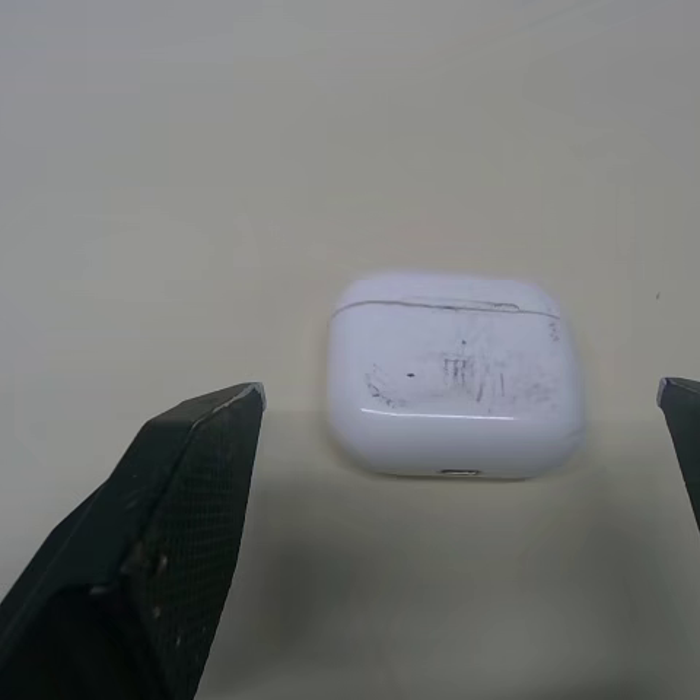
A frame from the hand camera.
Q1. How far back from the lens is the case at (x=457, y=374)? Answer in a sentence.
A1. Relative to the camera, the case at (x=457, y=374) sits at a depth of 0.10 m.

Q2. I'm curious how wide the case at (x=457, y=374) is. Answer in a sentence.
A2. The true width of the case at (x=457, y=374) is 0.05 m.

